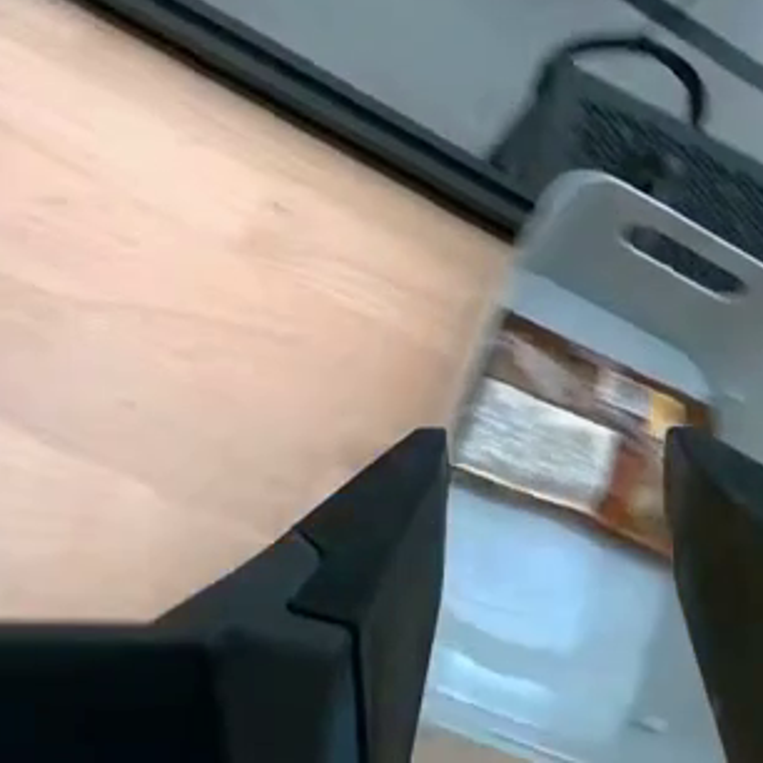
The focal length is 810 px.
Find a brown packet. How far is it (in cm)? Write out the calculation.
Pixel: (569, 417)
Opposite edges: (557, 504), (617, 361)
Apparent size = sqrt((617 - 557)**2 + (504 - 361)**2) = 155 px
True size ~ 6.9 cm
Distance from the camera = focal length * true size / apparent size = 810 * 6.9 / 155 = 36.1 cm
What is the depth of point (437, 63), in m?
1.38
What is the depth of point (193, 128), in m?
0.33
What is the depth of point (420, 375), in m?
0.34
